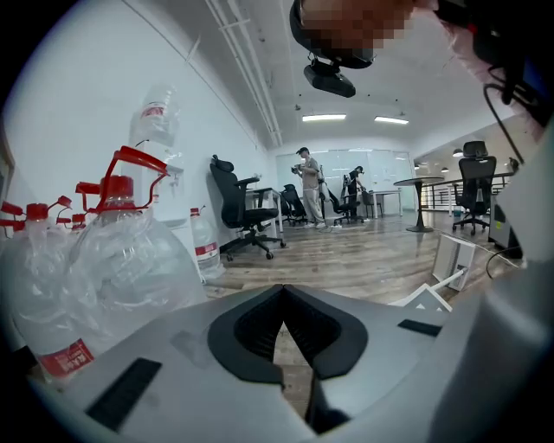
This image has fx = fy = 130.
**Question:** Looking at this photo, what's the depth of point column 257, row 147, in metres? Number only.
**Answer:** 3.1

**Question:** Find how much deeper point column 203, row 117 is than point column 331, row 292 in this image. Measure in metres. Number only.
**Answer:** 0.5

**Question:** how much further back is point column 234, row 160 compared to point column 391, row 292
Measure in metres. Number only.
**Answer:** 1.4

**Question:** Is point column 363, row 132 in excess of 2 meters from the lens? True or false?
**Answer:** True

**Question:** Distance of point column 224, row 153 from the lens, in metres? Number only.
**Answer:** 1.6

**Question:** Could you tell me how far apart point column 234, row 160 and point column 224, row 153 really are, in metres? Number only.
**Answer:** 0.3

